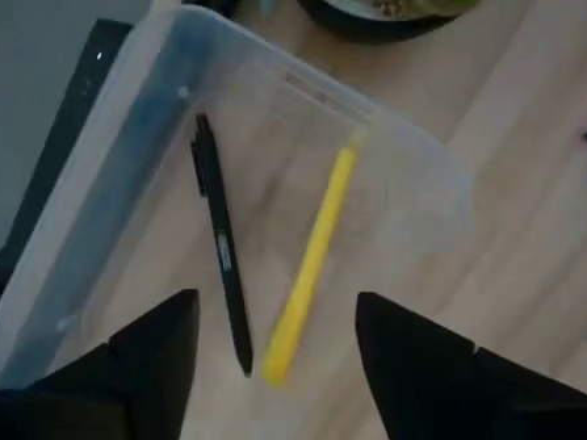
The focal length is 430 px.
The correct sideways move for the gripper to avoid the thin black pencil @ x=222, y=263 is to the right.
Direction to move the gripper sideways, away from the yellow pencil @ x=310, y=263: left.
